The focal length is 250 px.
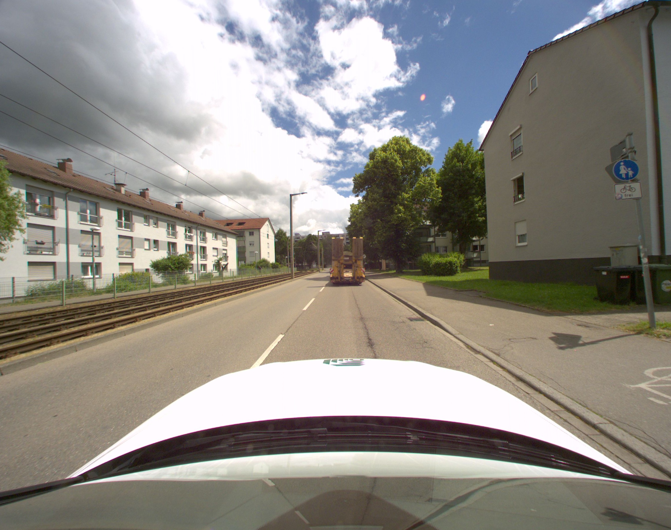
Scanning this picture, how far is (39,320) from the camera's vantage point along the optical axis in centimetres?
803

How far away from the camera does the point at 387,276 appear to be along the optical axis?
1059 inches

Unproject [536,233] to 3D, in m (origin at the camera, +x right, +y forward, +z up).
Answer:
(10.34, 13.22, 1.57)

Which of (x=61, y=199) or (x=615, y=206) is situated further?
(x=61, y=199)

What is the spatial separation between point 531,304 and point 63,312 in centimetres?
1680

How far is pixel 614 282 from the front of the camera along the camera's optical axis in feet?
22.1

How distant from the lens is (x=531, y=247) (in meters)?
13.7

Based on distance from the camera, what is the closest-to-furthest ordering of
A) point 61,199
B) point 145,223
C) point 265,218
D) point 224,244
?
1. point 61,199
2. point 145,223
3. point 224,244
4. point 265,218

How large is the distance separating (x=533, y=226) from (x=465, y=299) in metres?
7.99

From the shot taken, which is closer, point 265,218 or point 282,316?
point 282,316

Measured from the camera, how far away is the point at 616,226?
9.32m

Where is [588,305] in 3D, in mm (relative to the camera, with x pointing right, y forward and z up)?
(6601, 6676, -1102)

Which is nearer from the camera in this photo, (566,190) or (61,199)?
(566,190)

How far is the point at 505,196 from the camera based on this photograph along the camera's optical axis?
15.6 m

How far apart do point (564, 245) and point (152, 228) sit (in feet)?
122

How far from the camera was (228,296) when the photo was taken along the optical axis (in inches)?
511

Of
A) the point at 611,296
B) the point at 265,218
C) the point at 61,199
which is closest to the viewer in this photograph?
the point at 611,296

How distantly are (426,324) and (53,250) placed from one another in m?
28.0

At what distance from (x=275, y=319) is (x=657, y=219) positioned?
1267 centimetres

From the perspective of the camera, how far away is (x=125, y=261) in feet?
84.8

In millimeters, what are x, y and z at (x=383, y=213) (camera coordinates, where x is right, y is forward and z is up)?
(5033, 29588, 5865)

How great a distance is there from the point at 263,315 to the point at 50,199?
2487 centimetres

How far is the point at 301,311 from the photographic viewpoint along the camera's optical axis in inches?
322
